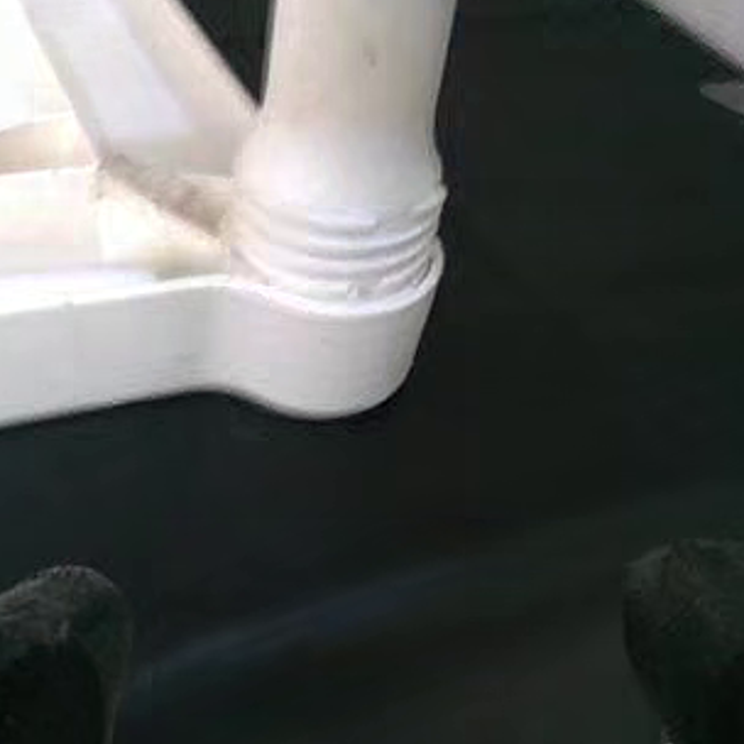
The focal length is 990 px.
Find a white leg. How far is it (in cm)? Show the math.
Pixel: (338, 167)
Opposite edges: (268, 89), (434, 105)
Size in the image = sqrt((434 - 268)^2 + (105 - 89)^2) = 167 px
Actual size: about 3.5 cm
Distance = focal length * actual size / size in the image = 990 * 3.5 / 167 = 20.7 cm
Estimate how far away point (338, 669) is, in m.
0.22
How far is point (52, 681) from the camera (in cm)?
7.8
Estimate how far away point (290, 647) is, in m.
0.21
